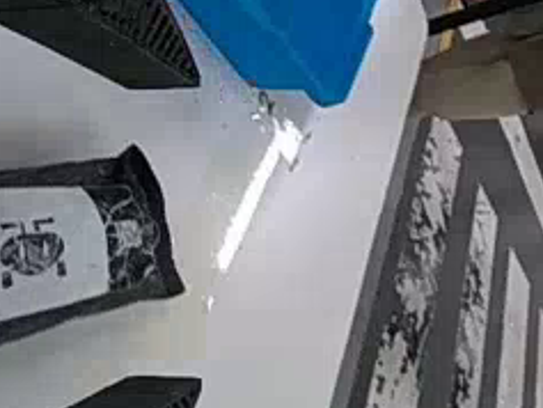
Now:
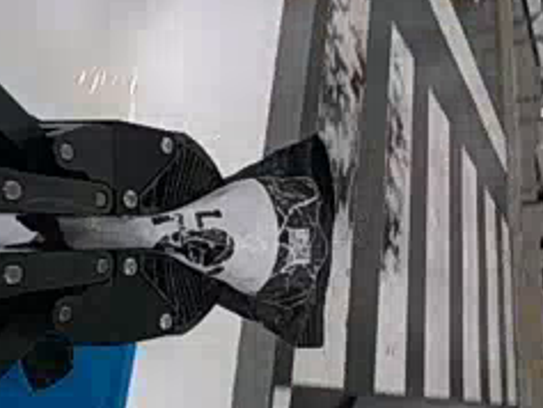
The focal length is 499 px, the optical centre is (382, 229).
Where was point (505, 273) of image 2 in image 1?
out of view
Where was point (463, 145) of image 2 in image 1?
[542, 306]
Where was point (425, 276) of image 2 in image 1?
out of view
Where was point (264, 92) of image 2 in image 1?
[356, 295]
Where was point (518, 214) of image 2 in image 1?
out of view
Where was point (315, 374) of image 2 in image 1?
out of view
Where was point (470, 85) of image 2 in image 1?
out of view
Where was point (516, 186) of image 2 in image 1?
out of view
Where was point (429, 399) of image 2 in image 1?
out of view
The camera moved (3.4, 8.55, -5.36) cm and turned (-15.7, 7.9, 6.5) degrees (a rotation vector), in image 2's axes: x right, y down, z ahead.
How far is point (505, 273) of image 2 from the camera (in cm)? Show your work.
In image 1: out of view, so can't triangulate
Depth ≈ 584.8 cm
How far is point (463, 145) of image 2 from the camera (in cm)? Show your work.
In image 1: (542, 306)
Lens distortion: small
With the camera's turn undone = (542, 306) rotated by (15.7, -7.9, -6.5) degrees = (468, 154)
Disparity in y = 154 - 145 = 9 px, too small to triangulate
Depth ≈ 468.5 cm
